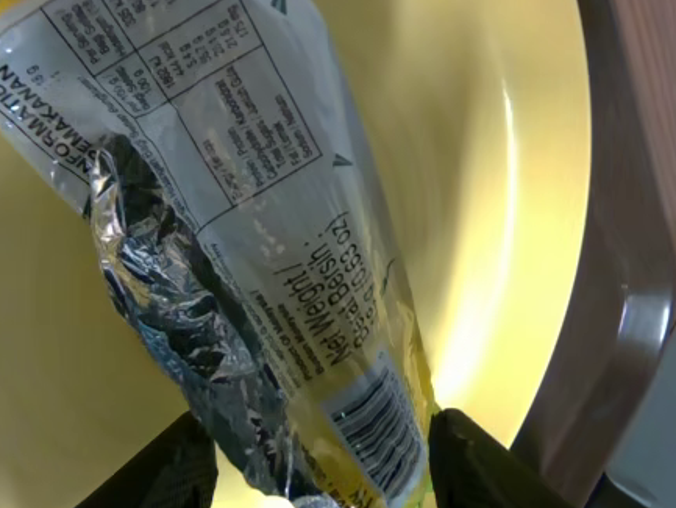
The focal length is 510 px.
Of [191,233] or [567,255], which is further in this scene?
[567,255]

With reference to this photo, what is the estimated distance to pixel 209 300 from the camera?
71mm

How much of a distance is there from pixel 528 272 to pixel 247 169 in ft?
0.328

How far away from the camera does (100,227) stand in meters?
0.065

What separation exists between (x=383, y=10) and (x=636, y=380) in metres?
0.218

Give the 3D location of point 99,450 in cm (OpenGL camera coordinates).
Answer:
(-4.6, -3.7, -9.4)

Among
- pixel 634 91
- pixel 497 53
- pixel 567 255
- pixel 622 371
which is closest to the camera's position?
pixel 497 53

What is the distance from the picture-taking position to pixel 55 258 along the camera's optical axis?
0.082 meters

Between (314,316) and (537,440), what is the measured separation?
16.9 centimetres

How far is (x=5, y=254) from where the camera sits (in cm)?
7.7

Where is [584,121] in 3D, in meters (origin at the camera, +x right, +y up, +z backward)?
(0.061, 0.033, -0.129)

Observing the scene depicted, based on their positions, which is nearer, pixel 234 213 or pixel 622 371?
pixel 234 213

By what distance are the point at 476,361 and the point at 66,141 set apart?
0.120 m

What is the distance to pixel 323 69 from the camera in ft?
0.244

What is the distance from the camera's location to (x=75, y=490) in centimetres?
9.4

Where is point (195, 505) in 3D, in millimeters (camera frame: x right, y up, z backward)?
(-24, -42, -82)

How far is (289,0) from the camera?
0.072m

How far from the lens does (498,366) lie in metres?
0.146

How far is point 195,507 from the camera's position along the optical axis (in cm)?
8.2

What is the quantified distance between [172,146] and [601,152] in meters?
0.155

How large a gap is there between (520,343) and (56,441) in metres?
0.118

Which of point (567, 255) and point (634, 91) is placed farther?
point (634, 91)

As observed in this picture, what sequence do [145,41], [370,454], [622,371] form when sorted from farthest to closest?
[622,371] → [370,454] → [145,41]
